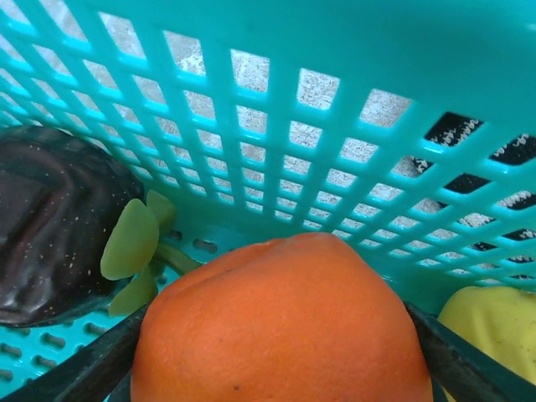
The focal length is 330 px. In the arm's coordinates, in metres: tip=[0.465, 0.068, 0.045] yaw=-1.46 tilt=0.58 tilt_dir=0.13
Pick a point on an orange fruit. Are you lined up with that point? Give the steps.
Orange fruit: pixel (280, 310)
Going straight down, the gripper lands at: (278, 321)
Gap right in the image ≈ 0.001 m
Gap up in the image ≈ 0.009 m
Image right, in the arm's axes = (cos(yaw), sin(yaw)) = (cos(-1.46), sin(-1.46)) = (0.111, -0.994)
Image up, in the arm's axes = (-sin(yaw), cos(yaw)) = (0.994, 0.111)
Move = gap right × image right + gap up × image up = 0.001 × (0.111, -0.994) + 0.009 × (0.994, 0.111) = (0.009, 0.000) m
Target = tip + move = (0.465, 0.068) + (0.009, 0.000) = (0.474, 0.068) m
Distance to move = √(0.009² + 0.000²) = 0.009 m
Lined up (within 0.02 m)? 0.009 < 0.02, so yes
